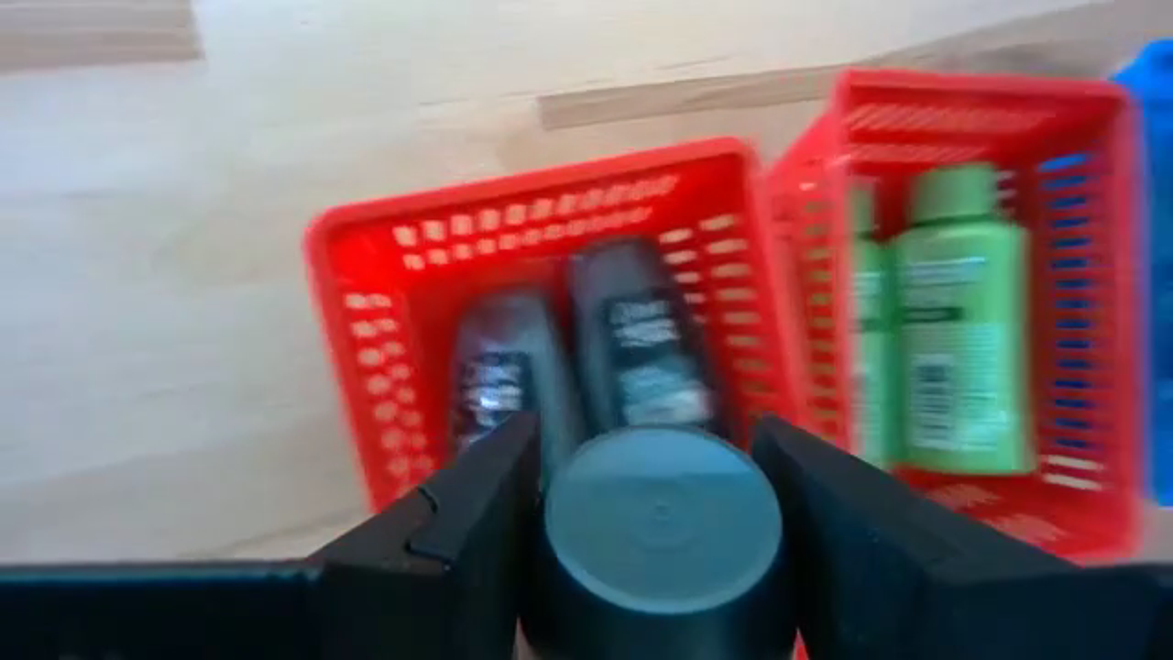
est. length of the small bottle near (963, 248) (millimetres): 111
depth at the small bottle near (963, 248) (millimetres): 207
the dark grey Dove roll-on tube near (657, 585) distance from lens (millimetres): 70
